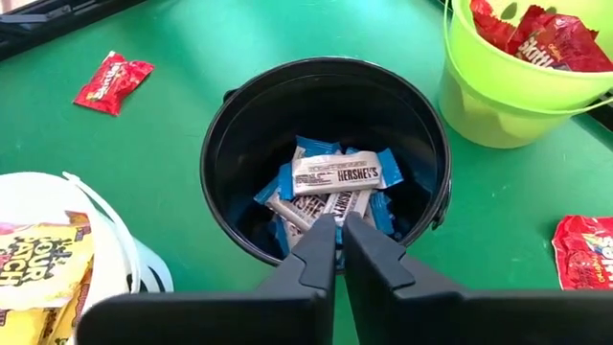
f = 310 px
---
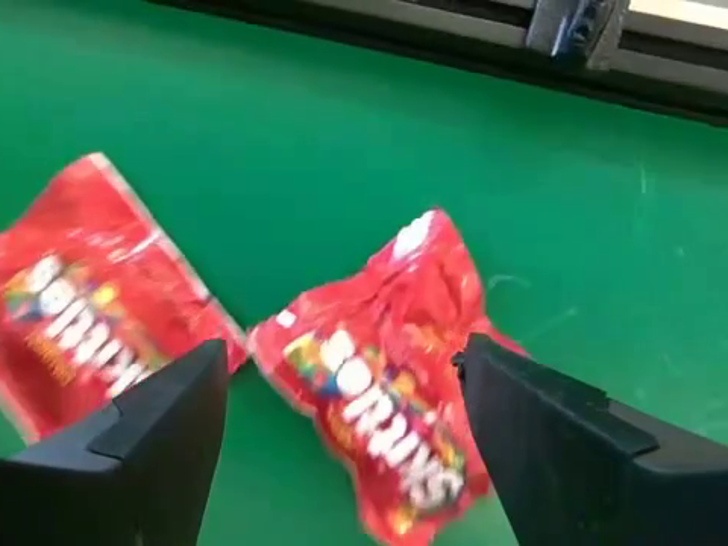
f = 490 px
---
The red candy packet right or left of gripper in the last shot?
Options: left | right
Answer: left
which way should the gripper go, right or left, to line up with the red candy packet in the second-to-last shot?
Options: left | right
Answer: right
